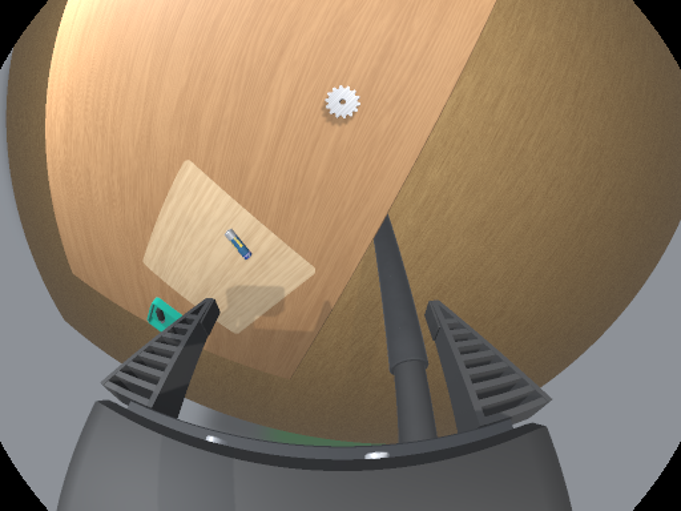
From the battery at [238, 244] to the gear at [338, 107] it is 22.7 centimetres.
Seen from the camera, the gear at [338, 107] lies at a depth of 21.9 centimetres.
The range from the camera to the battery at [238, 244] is 32.7 centimetres.
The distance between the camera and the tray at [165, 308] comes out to 42.9 centimetres.
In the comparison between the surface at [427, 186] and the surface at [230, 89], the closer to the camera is the surface at [230, 89].
